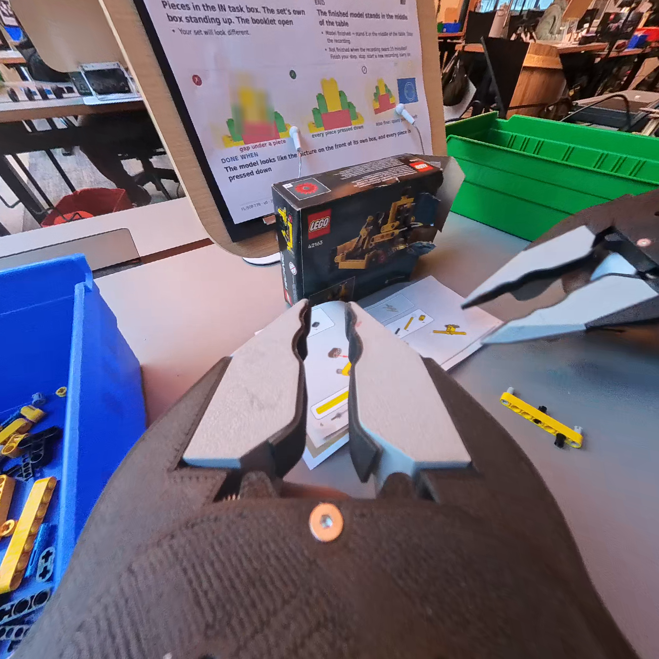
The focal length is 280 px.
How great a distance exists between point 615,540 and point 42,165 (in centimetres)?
386.1

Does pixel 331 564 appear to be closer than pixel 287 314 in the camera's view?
Yes

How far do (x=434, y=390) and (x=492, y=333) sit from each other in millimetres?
170

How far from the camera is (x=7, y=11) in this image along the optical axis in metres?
1.481

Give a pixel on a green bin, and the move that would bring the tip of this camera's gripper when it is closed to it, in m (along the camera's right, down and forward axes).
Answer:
(556, 177), offset (0.272, -0.166, 0.179)

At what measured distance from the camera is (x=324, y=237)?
0.708 feet

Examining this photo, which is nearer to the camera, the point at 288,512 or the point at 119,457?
the point at 288,512

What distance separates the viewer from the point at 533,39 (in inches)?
104.26

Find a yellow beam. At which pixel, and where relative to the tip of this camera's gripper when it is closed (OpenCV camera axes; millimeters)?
(542,421), offset (159, 84, 55)

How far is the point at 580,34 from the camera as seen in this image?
8.306ft

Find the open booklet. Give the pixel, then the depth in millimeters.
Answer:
[427, 320], 282 millimeters

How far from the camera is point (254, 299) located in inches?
12.04

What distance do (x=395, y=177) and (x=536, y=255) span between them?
0.128m

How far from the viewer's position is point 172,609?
0.133 ft

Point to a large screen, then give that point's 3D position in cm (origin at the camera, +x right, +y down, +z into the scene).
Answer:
[292, 107], at (-3.4, -20.3, 25.3)

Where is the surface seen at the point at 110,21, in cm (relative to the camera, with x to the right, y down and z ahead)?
(-14.6, -20.5, 18.4)

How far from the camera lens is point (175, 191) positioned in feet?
7.045

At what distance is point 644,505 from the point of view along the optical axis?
0.176 metres

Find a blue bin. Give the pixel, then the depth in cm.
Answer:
[82, 357], 12.9 cm

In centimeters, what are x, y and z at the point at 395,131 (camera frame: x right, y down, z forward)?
(7.7, -23.0, 32.2)

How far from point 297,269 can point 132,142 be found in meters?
1.823

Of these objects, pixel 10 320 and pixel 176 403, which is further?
pixel 10 320
